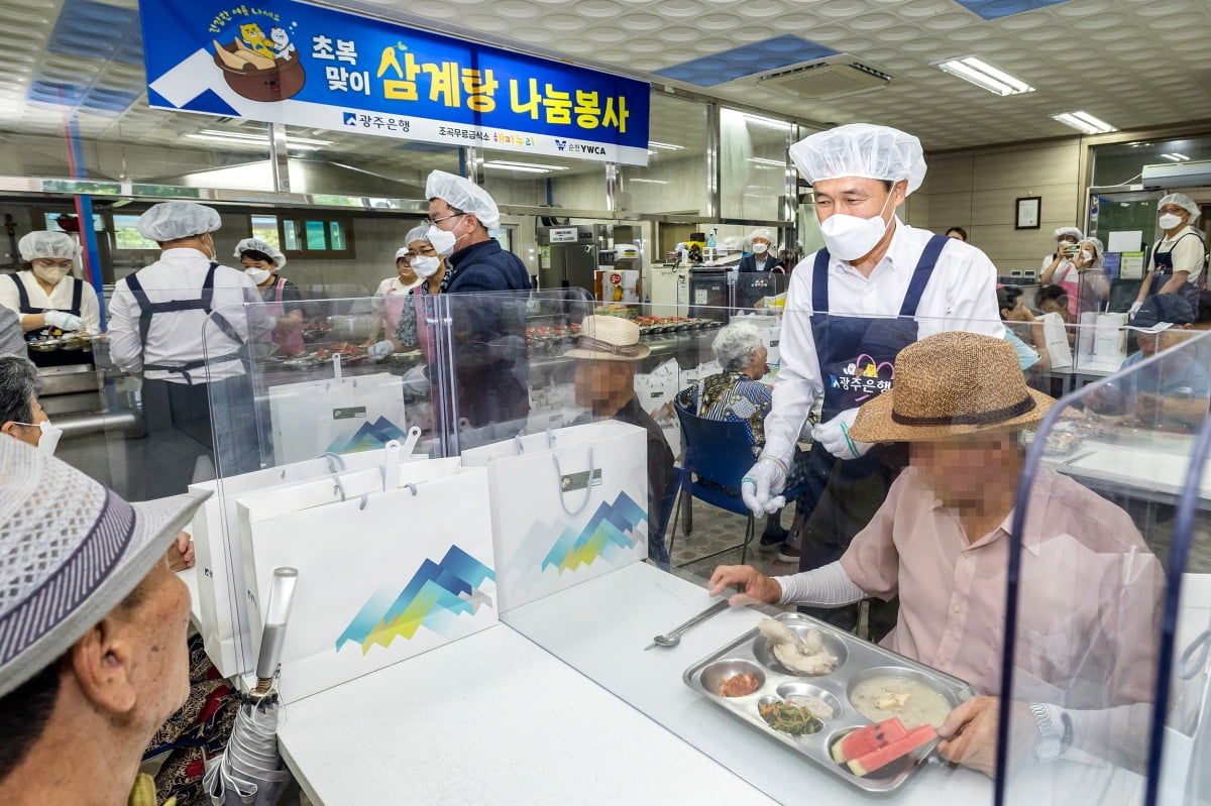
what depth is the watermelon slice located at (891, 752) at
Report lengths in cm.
114.0 cm
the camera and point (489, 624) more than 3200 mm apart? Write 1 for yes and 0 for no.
0
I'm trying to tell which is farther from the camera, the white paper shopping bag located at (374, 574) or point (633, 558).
point (633, 558)
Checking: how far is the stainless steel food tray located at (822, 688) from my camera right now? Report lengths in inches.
50.6 in
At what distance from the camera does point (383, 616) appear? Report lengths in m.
1.458 m
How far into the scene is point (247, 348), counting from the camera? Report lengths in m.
1.793 m
